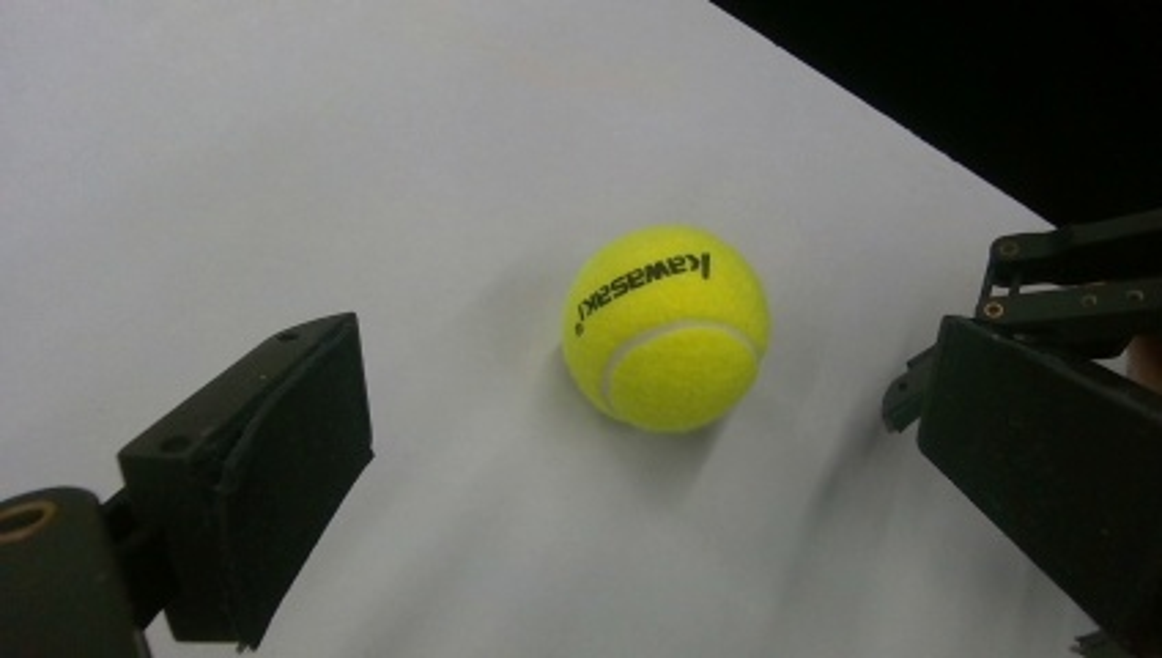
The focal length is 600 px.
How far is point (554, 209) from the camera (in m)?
0.25
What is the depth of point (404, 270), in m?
0.22
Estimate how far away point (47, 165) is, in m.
0.20
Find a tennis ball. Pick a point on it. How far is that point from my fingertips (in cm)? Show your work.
Where the fingertips would meet: pixel (634, 339), depth ≈ 11.2 cm
Tennis ball: pixel (667, 322), depth ≈ 16.5 cm
Forward = object depth - fingertip depth = 16.5 - 11.2 = 5.3 cm
Right of the fingertips ≈ 1.4 cm
Down from the fingertips ≈ -0.4 cm
Straight-line distance = √(forward² + right² + down²) = √(5.3² + 1.4² + (-0.4)²) = 5.5 cm
